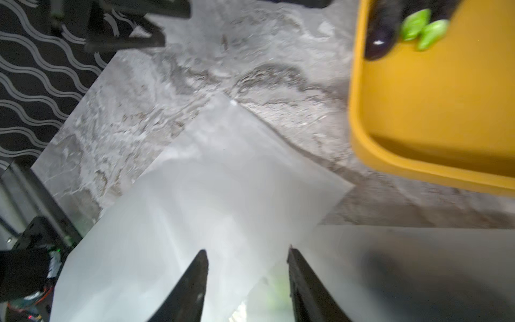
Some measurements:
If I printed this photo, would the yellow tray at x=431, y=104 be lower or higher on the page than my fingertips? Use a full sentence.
In the photo, the yellow tray at x=431, y=104 appears higher than the fingertips.
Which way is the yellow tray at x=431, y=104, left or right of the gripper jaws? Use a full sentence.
To bring the tool in line with the yellow tray, nudge it right.
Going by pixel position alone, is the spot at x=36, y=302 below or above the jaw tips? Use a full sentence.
In the image, the spot at x=36, y=302 is below the jaw tips.
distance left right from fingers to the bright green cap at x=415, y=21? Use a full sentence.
In the left-right direction, the bright green cap at x=415, y=21 is displaced from the claw by 20.8 centimetres right.
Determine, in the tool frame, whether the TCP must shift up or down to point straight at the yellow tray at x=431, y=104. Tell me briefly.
It's up.
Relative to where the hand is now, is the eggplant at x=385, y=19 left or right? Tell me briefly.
The eggplant at x=385, y=19 lies to the gripper's right.
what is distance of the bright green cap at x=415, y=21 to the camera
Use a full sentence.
The depth at the bright green cap at x=415, y=21 is 22.7 centimetres.
